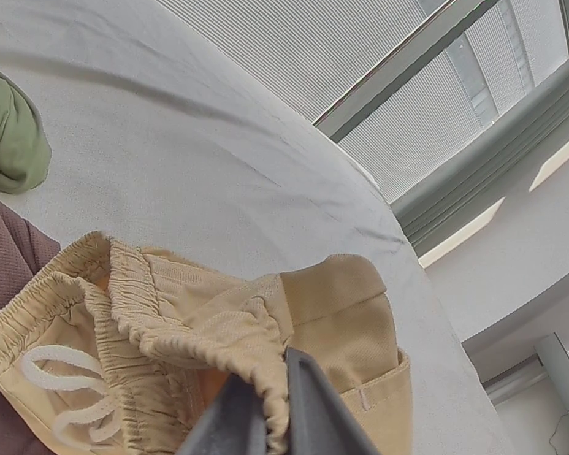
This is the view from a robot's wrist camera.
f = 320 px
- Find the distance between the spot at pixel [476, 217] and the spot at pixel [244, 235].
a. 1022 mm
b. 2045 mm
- b.
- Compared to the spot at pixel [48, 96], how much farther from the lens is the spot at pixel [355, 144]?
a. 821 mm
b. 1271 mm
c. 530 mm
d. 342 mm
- b.
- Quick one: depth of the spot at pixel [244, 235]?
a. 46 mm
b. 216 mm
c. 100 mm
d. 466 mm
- d.
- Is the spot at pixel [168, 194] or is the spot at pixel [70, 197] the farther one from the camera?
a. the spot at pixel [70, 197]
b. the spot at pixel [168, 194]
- b.
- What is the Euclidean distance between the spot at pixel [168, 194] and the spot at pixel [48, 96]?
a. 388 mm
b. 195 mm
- b.
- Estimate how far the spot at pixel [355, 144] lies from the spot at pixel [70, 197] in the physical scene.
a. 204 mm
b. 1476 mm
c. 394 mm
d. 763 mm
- b.
